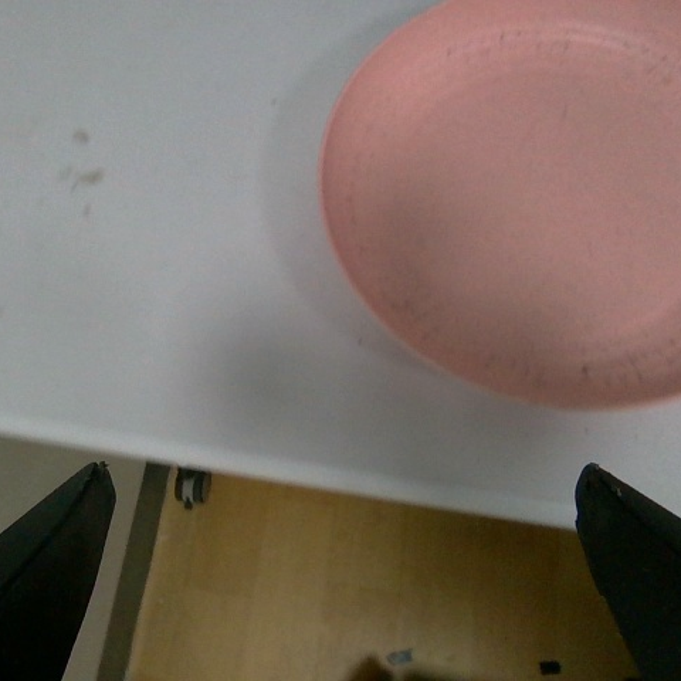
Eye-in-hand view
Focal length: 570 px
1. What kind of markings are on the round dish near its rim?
Small dark specks and streaks
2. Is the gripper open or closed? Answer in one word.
Open
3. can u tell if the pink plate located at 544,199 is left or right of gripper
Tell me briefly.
Confirmed: right.
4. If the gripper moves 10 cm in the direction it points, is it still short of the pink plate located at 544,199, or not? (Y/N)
Y.
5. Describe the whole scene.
A round pink plate sits on a white tabletop, which has a few brownish smudges on it. Beyond the table's edge is a light brown, wood-look floor with a few small bits on it and what looks like a caster wheel. Two dark gripper fingers reach in from the lower left and lower right.
